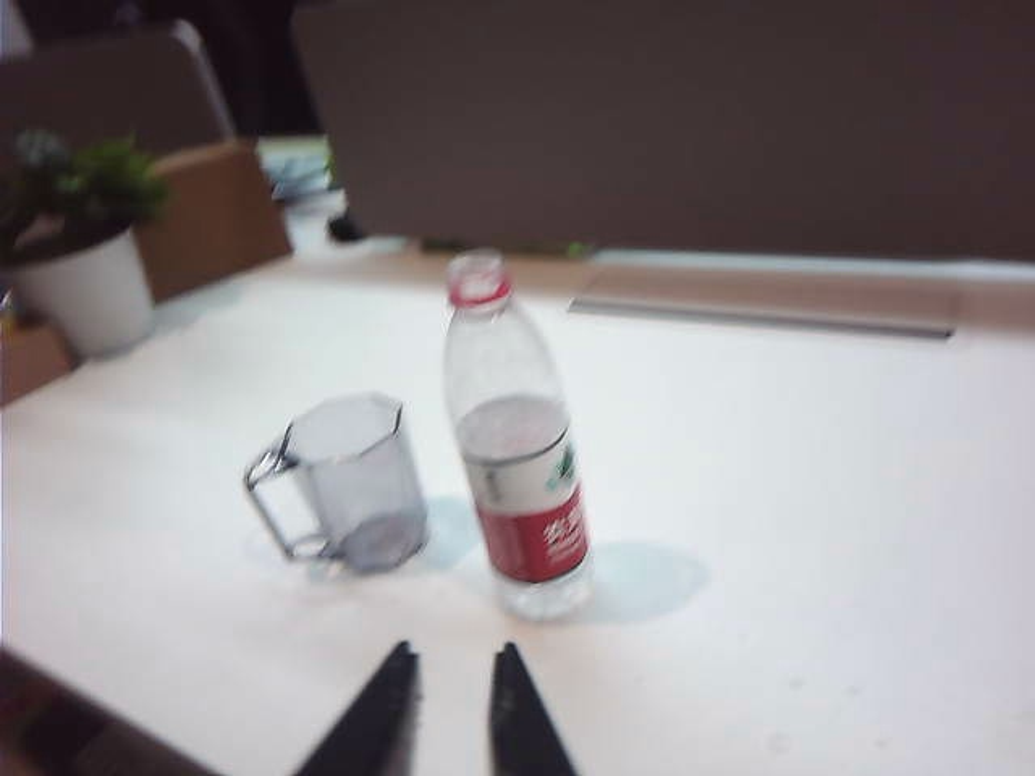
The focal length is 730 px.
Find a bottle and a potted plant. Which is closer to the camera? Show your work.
Bottle: pixel (505, 400), depth ≈ 36.9 cm
Potted plant: pixel (70, 206), depth ≈ 85.6 cm
Compare the depths: 36.9 < 85.6
Closer: bottle
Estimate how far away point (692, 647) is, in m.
0.42
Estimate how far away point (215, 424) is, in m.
0.75
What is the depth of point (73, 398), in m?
0.87
